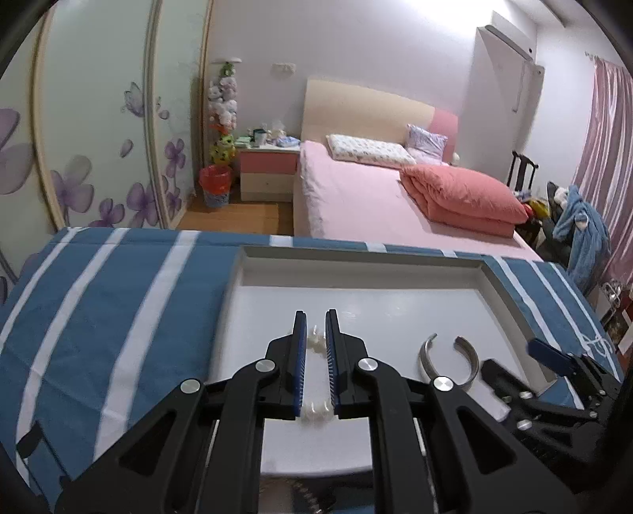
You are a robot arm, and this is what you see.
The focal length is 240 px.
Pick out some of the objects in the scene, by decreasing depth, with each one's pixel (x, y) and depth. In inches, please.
- pink nightstand: [267, 171]; 69.2 in
- red trash bin: [215, 180]; 64.7 in
- white patterned pillow: [343, 148]; 62.3 in
- bed: [332, 199]; 44.3 in
- pink folded quilt: [462, 198]; 39.5 in
- white tray: [393, 302]; 10.0 in
- silver cuff bracelet: [461, 343]; 8.4 in

